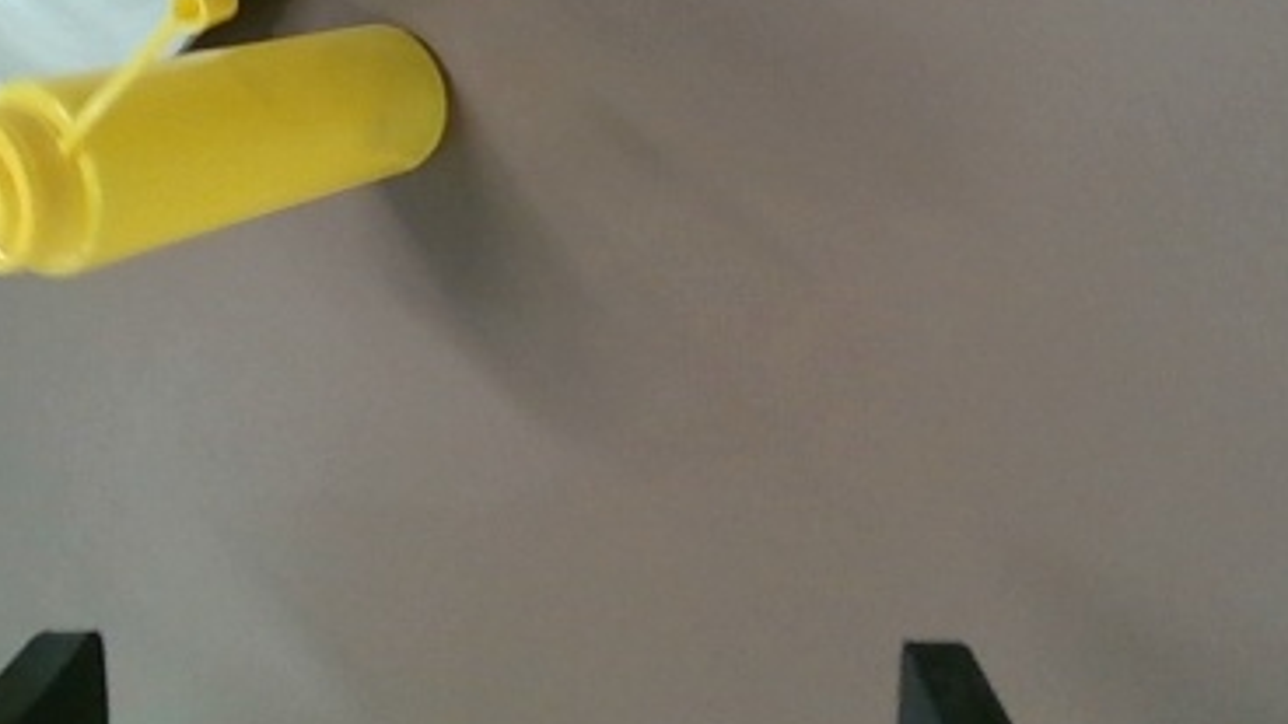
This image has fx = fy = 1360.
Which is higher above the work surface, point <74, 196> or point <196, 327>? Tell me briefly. Point <74, 196> is higher.
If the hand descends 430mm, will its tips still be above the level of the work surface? no
